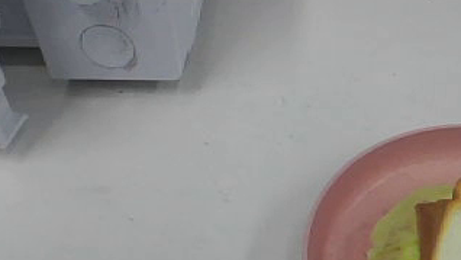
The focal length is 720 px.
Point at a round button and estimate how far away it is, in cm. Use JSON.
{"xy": [106, 45], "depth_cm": 49.0}
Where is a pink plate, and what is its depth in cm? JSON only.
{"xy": [441, 154], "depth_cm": 46.6}
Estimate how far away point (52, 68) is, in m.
0.506
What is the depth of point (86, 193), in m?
0.466
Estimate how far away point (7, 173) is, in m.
0.477
